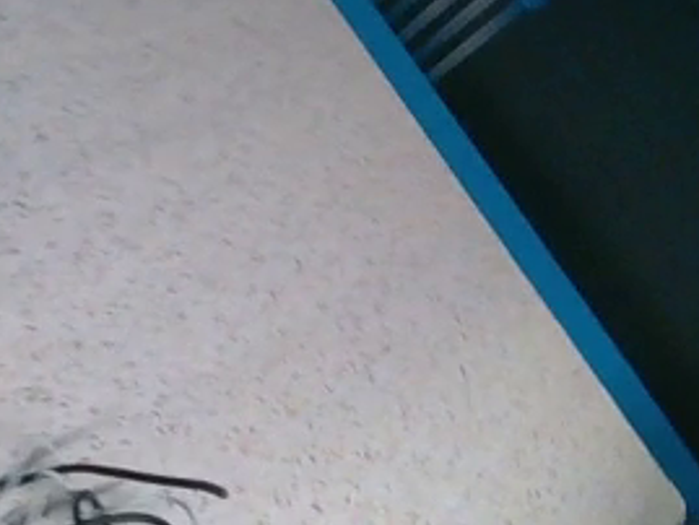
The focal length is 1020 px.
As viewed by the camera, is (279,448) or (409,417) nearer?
(279,448)

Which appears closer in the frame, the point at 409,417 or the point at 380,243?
the point at 409,417

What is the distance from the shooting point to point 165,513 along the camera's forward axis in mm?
390

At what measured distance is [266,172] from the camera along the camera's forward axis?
549 millimetres

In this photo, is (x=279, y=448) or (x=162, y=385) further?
(x=279, y=448)

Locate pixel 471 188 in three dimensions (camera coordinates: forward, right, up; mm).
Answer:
(716, 81, 51)

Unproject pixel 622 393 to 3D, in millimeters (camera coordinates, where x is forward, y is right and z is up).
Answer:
(712, 178, -87)

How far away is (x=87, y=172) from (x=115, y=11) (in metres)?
0.121

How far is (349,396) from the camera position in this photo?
505 mm

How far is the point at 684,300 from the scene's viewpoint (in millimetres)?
721

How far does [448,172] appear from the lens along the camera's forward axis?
2.277 ft

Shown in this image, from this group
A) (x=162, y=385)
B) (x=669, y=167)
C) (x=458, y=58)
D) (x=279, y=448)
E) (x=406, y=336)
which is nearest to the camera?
(x=162, y=385)

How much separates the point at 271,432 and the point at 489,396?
17.8 centimetres

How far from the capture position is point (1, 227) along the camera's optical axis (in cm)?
40.1

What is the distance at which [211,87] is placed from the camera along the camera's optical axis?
0.555 metres

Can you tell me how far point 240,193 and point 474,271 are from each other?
0.187 meters

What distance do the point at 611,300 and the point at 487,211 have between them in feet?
0.365

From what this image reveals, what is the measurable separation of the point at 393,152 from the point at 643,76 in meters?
0.173

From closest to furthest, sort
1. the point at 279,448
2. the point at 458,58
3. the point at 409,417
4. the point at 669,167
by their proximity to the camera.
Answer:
1. the point at 279,448
2. the point at 409,417
3. the point at 669,167
4. the point at 458,58

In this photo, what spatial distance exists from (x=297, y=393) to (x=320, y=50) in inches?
10.57

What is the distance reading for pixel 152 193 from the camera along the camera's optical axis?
1.562 ft

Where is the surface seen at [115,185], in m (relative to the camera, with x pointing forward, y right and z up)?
(0.462, -0.109, 0.036)

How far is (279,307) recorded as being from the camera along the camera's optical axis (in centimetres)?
50.0
